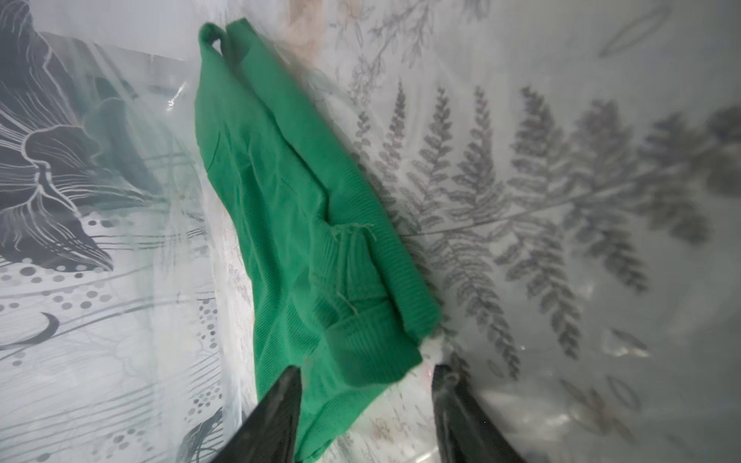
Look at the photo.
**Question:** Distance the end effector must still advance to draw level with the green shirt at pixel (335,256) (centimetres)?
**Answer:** 2.6cm

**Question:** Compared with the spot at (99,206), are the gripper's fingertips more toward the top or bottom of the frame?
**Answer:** bottom

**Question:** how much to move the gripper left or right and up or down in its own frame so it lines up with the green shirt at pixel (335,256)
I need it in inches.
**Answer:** 0.5in to the left, then 1.3in up

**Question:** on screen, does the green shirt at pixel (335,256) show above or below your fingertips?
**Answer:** above

